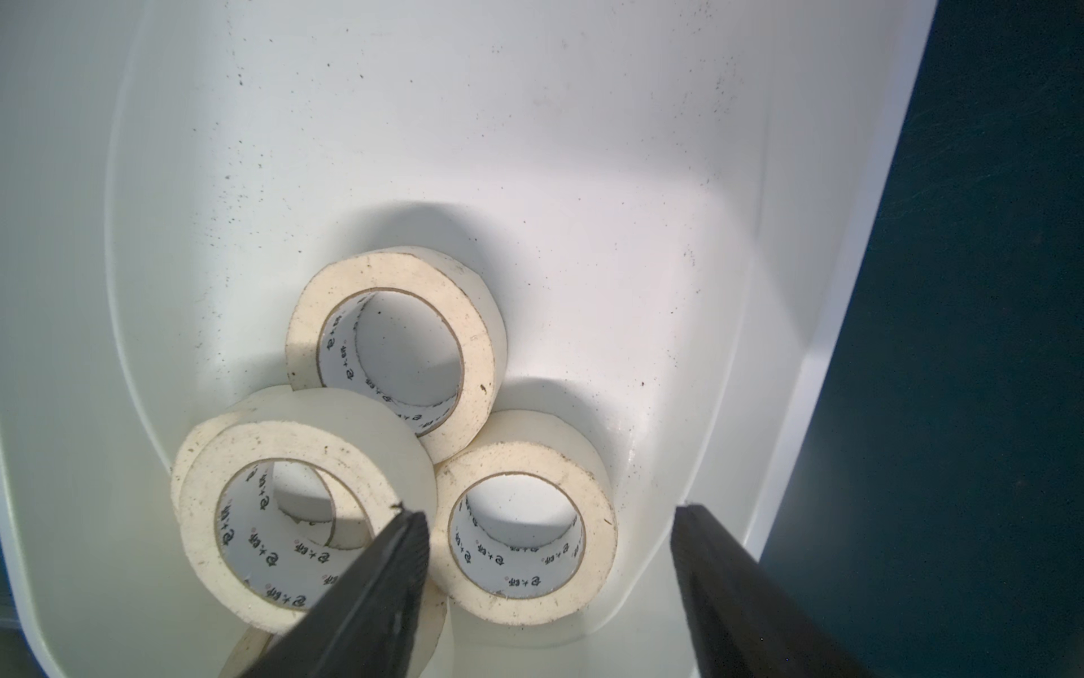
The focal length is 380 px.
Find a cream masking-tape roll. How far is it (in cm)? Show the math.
Location: (415, 272)
Opposite edges: (305, 287), (497, 389)
Span in pixels = √((497 − 305)² + (389 − 287)²) = 217 px
Actual span ≈ 11.1 cm
Depth = focal length × actual span ÷ span in pixels = 380 × 11.1 ÷ 217 = 19.4 cm
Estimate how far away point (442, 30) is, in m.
0.199
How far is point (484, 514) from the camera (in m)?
0.259
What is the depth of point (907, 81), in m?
0.125
